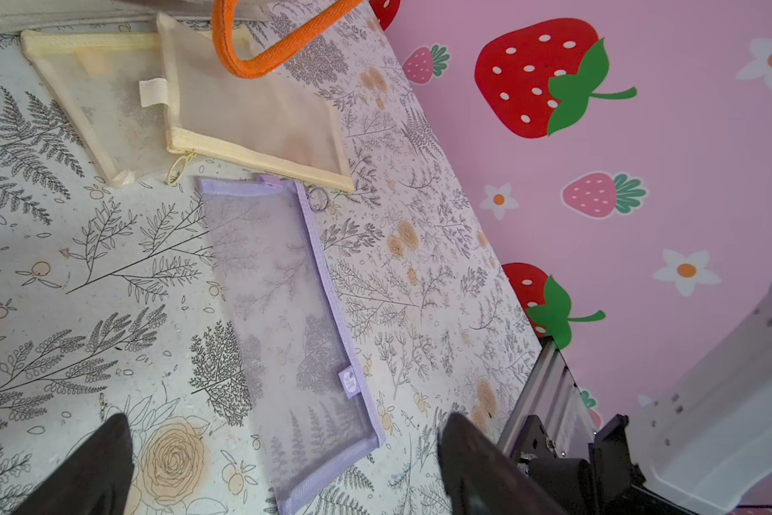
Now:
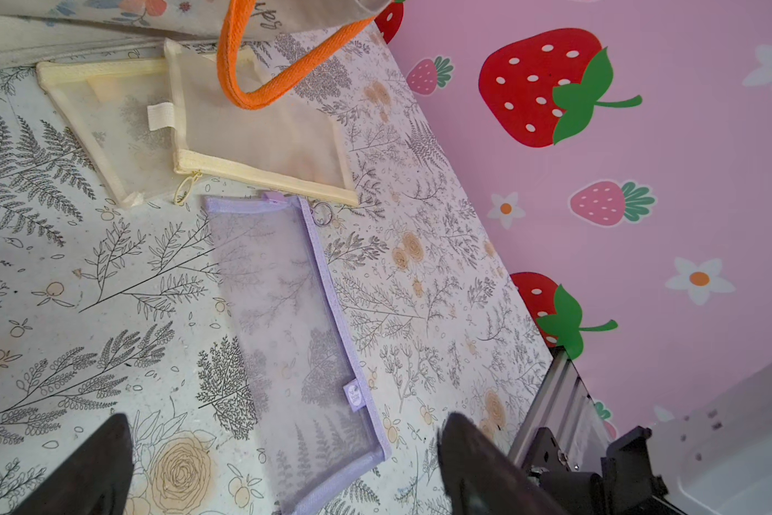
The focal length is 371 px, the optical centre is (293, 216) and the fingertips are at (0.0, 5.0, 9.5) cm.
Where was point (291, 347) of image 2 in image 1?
[286, 333]
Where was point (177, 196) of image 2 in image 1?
[170, 176]
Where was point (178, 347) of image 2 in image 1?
[171, 331]
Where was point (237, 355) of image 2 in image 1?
[231, 340]
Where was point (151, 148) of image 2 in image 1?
[143, 126]
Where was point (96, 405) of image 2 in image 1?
[84, 390]
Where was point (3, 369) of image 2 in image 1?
out of view
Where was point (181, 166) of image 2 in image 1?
[174, 145]
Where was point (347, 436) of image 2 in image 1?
[341, 422]
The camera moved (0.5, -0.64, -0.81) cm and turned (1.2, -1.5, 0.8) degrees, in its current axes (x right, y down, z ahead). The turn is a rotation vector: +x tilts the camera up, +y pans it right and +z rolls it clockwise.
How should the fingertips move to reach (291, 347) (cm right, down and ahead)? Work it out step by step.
Match in image 1: (286, 333)
Lens distortion: small
Without the rotation = (286, 333) rotated by (-1.2, 1.5, -0.8) degrees = (297, 342)
Shift in x = 297 − 291 = 6 px, too small to triangulate
Depth ≈ 30.3 cm
Right of the camera ≈ -0.1 cm
Down from the camera ≈ 10.0 cm
Offset = (right, down, depth) − fingertips = (-0.1, 10.0, 30.3) − (0.0, 5.0, 9.5) = (-0.1, 5.0, 20.8) cm
Between the fingers? no
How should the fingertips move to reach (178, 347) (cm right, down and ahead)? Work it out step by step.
Match in image 1: (171, 331)
Lens distortion: small
Without the rotation = (171, 331) rotated by (-1.2, 1.5, -0.8) degrees = (183, 340)
Shift in y = 340 − 347 = -7 px, too small to triangulate
Depth ≈ 24.9 cm
Right of the camera ≈ -7.7 cm
Down from the camera ≈ 8.2 cm
Offset = (right, down, depth) − fingertips = (-7.7, 8.2, 24.9) − (0.0, 5.0, 9.5) = (-7.7, 3.2, 15.4) cm
Between the fingers? no
